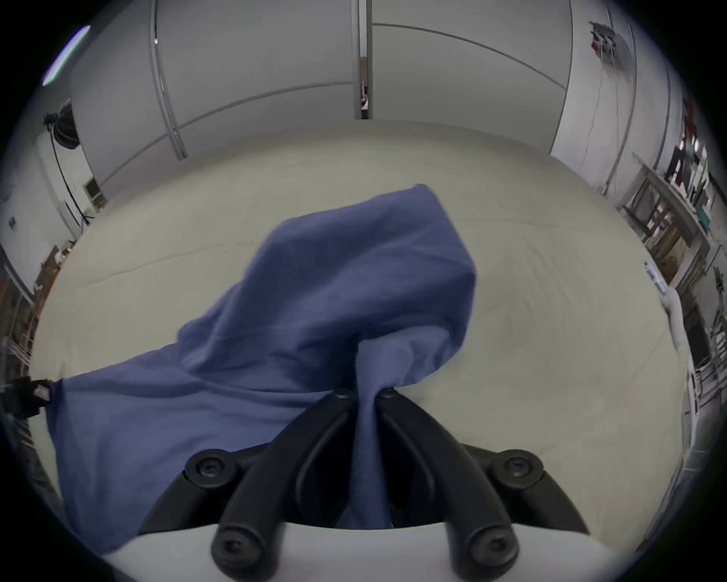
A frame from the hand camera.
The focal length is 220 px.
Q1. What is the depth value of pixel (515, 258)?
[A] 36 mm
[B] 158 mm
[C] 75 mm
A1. B

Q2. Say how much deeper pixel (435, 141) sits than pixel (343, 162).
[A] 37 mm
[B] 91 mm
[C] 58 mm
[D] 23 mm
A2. B

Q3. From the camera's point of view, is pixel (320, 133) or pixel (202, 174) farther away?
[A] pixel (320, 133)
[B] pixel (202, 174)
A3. A

